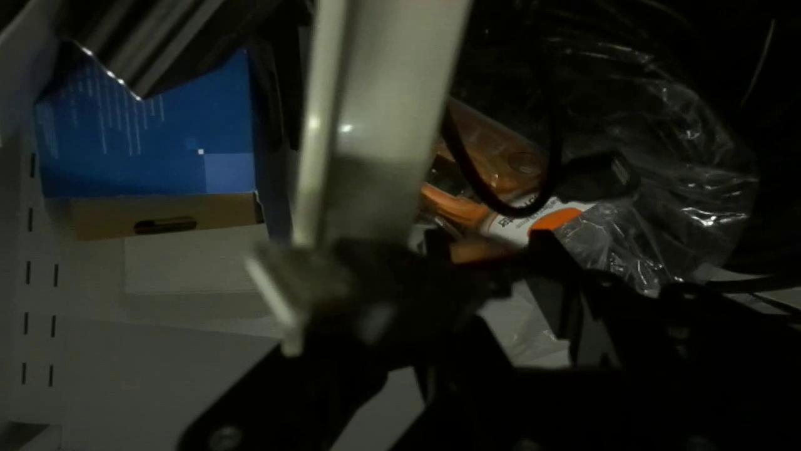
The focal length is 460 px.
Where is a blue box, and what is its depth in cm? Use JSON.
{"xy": [149, 124], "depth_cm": 23.3}
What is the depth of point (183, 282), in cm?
32.3
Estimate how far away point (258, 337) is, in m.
0.339
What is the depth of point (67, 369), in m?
0.340
